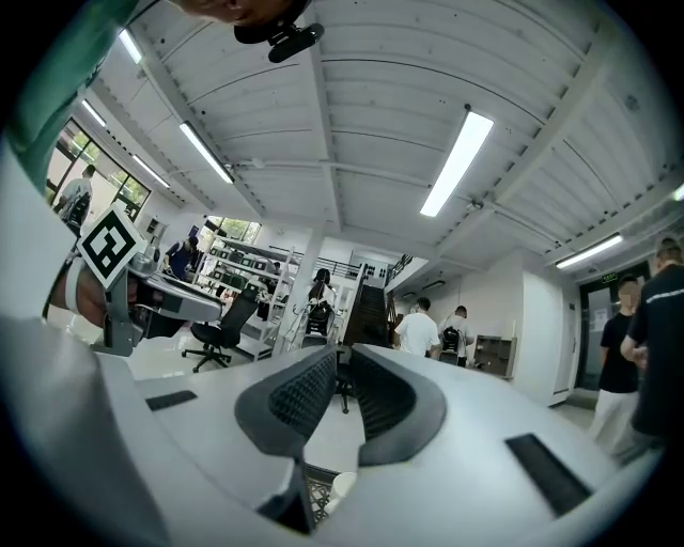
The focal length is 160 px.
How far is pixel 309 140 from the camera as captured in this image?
1623mm

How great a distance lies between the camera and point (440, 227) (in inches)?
96.80

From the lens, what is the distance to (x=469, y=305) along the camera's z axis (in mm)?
3137

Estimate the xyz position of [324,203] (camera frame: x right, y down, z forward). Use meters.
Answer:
(-0.387, -1.169, 2.816)

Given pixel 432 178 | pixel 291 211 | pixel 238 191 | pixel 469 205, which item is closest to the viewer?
pixel 469 205

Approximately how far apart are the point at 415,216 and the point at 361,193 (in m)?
0.934

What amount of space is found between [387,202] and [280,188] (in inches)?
75.17

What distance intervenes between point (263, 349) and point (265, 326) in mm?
557

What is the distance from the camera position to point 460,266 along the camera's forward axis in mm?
3481

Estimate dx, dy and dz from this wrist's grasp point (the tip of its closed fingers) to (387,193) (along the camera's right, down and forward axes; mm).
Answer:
(610, -1116, 2067)

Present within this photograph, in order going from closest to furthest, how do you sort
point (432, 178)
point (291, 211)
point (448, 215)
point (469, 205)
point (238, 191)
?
point (469, 205)
point (432, 178)
point (448, 215)
point (238, 191)
point (291, 211)

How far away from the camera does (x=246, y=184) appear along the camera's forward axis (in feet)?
8.898

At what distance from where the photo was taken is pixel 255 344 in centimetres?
253.1

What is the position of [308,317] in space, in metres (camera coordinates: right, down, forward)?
(-0.405, 0.548, 1.685)

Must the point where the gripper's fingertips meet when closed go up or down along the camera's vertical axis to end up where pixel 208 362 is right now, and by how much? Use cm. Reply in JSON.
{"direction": "down", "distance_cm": 117.9}

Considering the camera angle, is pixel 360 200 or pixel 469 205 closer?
pixel 469 205

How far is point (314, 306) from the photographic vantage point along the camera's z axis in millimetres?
1699

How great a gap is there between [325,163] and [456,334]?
301.8cm

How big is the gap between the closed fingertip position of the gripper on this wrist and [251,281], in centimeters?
310.5

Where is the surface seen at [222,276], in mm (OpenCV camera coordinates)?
(-2437, 174, 2752)

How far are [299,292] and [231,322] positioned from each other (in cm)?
132.4

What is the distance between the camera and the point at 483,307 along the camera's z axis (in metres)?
2.660

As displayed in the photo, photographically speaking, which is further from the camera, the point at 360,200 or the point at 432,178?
the point at 360,200

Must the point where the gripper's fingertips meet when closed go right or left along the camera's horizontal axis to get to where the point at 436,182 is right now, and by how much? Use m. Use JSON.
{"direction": "right", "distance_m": 0.849}

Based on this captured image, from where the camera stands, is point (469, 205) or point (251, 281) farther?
point (251, 281)

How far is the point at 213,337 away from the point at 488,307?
450.5cm

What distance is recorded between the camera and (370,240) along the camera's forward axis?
319.9 centimetres
